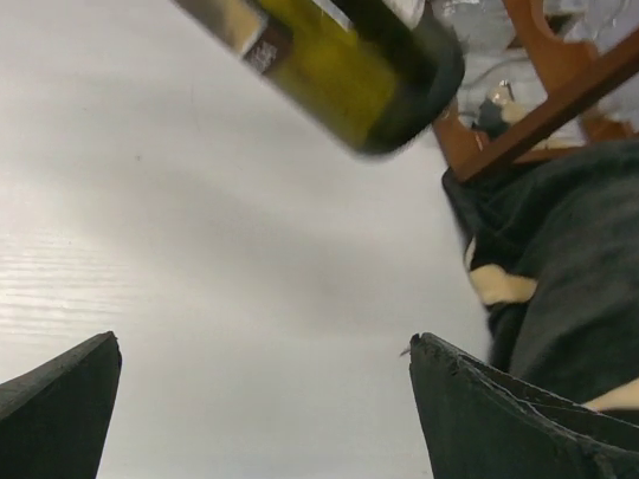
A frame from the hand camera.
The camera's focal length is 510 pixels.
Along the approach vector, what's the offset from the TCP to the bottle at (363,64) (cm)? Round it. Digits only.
14
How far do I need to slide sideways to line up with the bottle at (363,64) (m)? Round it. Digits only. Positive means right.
0.04
